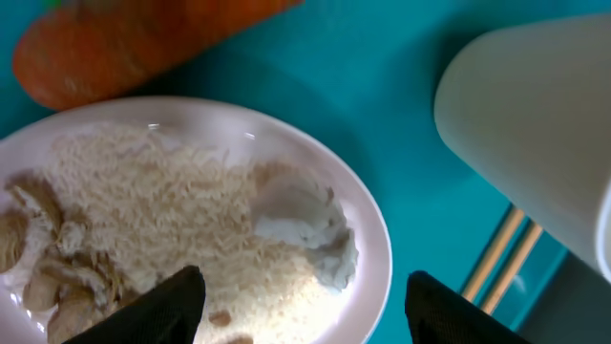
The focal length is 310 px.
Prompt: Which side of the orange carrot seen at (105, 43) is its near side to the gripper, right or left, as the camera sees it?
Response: right

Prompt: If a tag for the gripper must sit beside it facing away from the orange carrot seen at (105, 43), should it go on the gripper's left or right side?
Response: right

